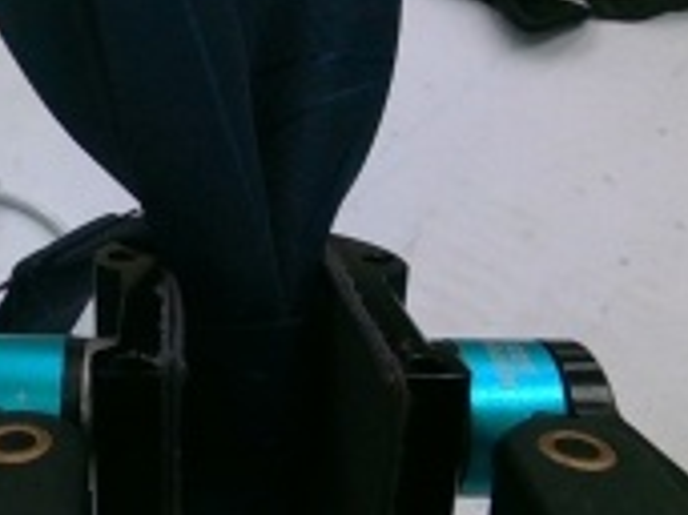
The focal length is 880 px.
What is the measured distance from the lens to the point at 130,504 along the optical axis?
7.4 cm

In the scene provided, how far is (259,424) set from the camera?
93 millimetres

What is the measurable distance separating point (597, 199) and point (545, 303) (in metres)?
0.063

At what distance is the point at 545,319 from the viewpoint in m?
0.339

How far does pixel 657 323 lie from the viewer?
0.342 metres

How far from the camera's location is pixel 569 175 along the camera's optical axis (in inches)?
15.35

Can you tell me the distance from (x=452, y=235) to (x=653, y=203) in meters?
0.085

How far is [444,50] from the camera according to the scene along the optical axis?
440 millimetres

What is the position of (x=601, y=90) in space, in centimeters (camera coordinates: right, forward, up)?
(11.3, 42.9, 7.6)

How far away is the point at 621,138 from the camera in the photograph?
0.408m

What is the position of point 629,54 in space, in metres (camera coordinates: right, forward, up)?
(0.130, 0.449, 0.096)

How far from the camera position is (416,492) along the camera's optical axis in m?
0.077
